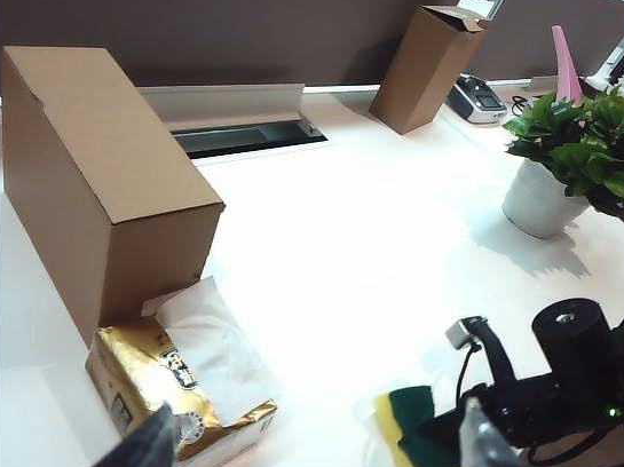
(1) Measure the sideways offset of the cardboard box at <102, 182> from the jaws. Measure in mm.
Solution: Maybe 194 mm to the left.
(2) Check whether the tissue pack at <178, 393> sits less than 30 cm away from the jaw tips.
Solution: no
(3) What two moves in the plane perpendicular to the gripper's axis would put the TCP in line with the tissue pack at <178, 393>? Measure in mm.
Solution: The gripper should go 144 mm to the left and 242 mm down.
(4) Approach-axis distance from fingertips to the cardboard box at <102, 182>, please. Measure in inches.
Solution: Roughly 11.4 in.
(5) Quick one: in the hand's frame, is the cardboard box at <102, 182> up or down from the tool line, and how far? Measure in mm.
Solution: You'd move 88 mm down.
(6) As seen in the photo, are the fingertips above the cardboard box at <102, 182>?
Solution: No.
